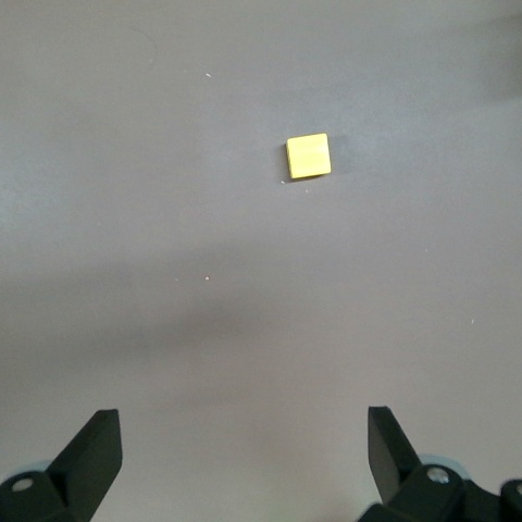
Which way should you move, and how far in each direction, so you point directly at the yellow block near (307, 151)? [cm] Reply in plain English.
5.8 centimetres to the right and 15.6 centimetres up should do it.

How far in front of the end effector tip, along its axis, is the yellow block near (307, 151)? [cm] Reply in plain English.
The yellow block near (307, 151): 38.8 centimetres.

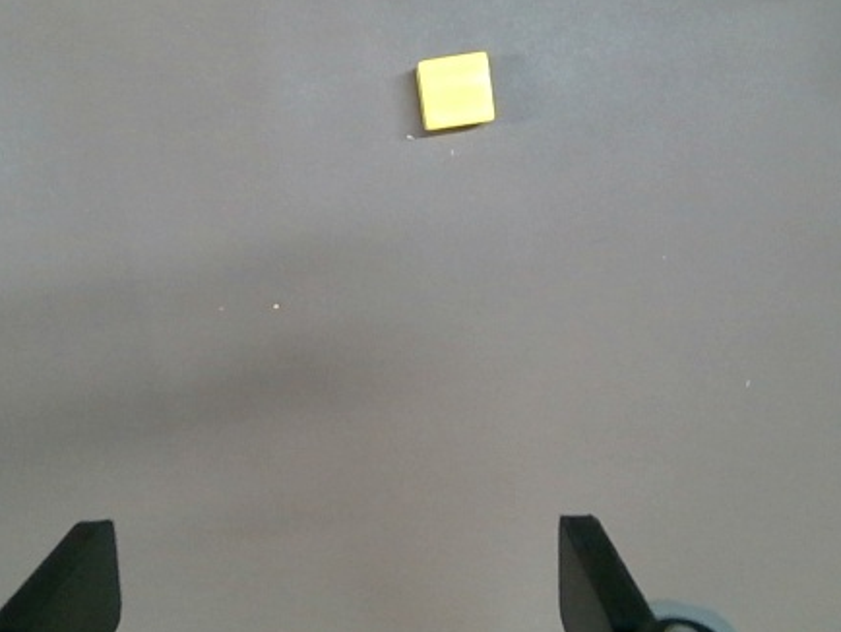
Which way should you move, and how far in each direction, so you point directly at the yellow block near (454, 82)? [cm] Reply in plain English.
6.2 centimetres to the right and 14.2 centimetres up should do it.

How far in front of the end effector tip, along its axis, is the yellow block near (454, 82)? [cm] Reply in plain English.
The yellow block near (454, 82): 39.3 centimetres.

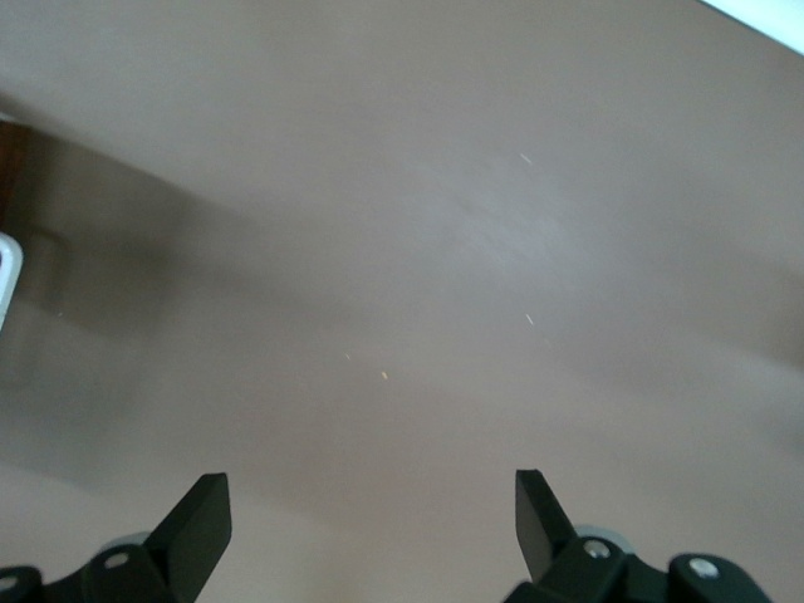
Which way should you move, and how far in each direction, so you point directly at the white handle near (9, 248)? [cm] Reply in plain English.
28.3 centimetres to the left and 7.8 centimetres up should do it.

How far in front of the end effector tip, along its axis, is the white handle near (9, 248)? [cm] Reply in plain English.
The white handle near (9, 248): 20.9 centimetres.

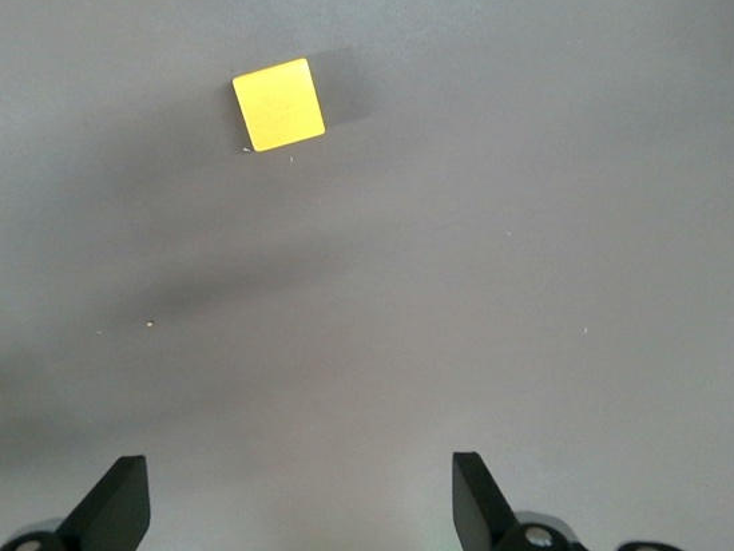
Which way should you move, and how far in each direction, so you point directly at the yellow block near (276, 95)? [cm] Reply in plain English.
2.6 centimetres to the left and 15.6 centimetres up should do it.

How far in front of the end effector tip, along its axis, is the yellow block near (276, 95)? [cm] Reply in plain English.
The yellow block near (276, 95): 19.4 centimetres.

